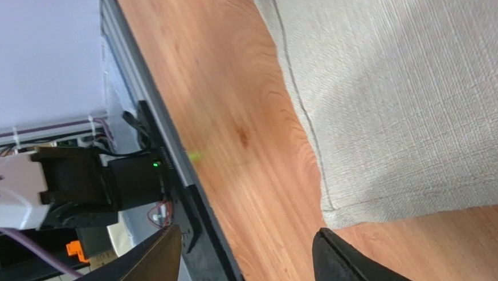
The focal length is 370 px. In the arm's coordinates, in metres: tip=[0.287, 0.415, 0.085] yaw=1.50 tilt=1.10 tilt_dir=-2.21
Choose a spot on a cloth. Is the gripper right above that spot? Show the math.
Cloth: at (449, 79)
Going straight down, the gripper lands at: (359, 197)
Gap right in the picture ≈ 0.037 m
Gap up in the picture ≈ 0.058 m
Picture right, in the arm's axes = (cos(yaw), sin(yaw)) = (cos(1.50), sin(1.50)) = (0.071, 0.997)
Picture up, in the arm's axes = (-sin(yaw), cos(yaw)) = (-0.997, 0.071)
Move = gap right × picture right + gap up × picture up = 0.037 × (0.071, 0.997) + 0.058 × (-0.997, 0.071) = (-0.055, 0.041) m
Goal = tip + move = (0.287, 0.415) + (-0.055, 0.041) = (0.232, 0.456) m
Length of the move = √((-0.055)² + 0.041²) = 0.069 m
Lined up (within 0.02 m)? 0.069 ≥ 0.02, so no
